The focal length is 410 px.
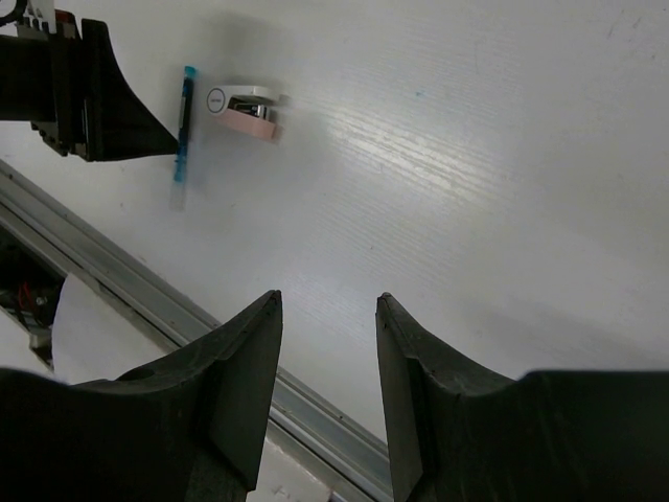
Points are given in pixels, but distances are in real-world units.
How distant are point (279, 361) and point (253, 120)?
0.211 meters

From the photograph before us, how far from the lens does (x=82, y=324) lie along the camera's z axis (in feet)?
1.611

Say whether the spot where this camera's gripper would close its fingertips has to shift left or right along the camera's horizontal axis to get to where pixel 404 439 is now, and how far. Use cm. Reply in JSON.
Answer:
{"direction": "right", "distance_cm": 1.8}

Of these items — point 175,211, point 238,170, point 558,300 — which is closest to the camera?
point 558,300

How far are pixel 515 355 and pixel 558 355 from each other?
26mm

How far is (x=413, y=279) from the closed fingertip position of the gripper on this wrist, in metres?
0.171

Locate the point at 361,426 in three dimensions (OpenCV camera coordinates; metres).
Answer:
(0.014, 0.146, 0.336)

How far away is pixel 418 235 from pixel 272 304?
0.194m

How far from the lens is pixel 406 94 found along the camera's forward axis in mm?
305

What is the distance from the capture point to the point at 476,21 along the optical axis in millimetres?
280

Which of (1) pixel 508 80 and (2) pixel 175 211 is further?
(2) pixel 175 211

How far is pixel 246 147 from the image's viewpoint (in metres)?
0.374

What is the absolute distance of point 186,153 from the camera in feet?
1.338

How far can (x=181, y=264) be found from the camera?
0.420 metres

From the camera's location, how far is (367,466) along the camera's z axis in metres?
0.336

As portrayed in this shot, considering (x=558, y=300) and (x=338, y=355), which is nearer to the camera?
(x=558, y=300)

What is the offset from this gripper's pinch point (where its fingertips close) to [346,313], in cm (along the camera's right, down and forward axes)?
(0.8, 3.4, 18.7)

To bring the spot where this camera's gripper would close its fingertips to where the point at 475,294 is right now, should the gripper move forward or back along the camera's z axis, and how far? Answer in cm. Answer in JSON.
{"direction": "forward", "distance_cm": 14.1}

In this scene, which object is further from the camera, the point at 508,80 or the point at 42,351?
the point at 42,351

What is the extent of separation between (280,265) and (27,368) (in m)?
0.464

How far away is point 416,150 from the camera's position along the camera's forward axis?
0.304 metres

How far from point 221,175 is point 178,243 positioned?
8.9 centimetres

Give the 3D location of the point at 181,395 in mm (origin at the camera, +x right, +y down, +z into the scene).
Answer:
(-24, 22, 61)

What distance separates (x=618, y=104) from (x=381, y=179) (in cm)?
15.9

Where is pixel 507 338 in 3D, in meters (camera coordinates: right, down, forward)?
(0.113, 0.062, 0.281)

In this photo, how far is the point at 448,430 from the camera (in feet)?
0.167

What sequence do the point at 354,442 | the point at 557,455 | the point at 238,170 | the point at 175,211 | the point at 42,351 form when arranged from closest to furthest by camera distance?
the point at 557,455, the point at 354,442, the point at 238,170, the point at 175,211, the point at 42,351
